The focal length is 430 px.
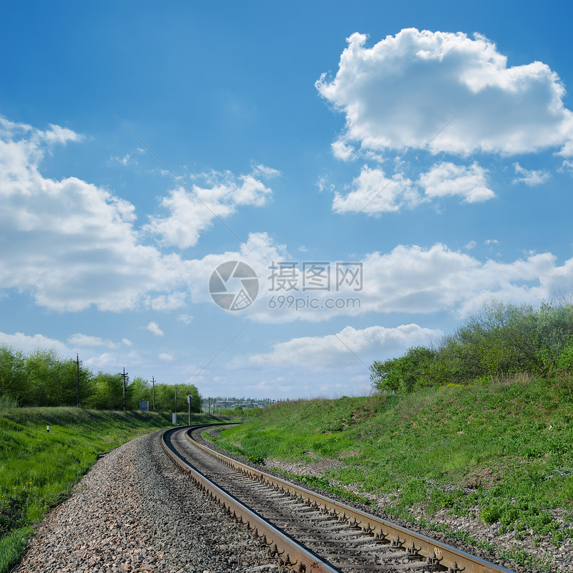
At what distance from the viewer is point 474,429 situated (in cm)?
1435

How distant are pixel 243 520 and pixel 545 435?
847cm

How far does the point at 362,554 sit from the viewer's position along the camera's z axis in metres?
6.43

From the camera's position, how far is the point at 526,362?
901 inches

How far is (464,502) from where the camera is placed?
915 cm

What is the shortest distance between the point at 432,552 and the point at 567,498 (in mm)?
3618

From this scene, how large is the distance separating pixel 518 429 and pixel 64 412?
4285 cm

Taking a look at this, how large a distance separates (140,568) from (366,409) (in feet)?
73.1

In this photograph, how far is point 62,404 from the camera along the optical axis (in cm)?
6519

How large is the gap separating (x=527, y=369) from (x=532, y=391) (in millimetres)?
8169

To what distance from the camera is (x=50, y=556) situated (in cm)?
727

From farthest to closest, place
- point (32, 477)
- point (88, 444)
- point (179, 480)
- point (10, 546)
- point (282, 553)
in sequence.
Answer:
point (88, 444) → point (32, 477) → point (179, 480) → point (10, 546) → point (282, 553)

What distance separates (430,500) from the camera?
9781 mm

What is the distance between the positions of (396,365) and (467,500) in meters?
32.4

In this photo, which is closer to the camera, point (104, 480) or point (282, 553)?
point (282, 553)

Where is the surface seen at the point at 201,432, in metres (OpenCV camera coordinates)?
(-7.89, 13.59, 39.75)

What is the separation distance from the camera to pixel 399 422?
1953 cm

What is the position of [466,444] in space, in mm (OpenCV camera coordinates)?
(5482, 4793, 13016)

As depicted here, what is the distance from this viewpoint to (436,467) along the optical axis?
39.3 feet

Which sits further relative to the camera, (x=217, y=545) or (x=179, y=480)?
(x=179, y=480)

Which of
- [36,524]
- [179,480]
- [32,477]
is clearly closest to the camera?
[36,524]

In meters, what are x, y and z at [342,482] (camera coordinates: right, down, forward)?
(1.73, 6.08, 13.30)

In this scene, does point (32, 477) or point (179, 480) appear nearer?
point (179, 480)
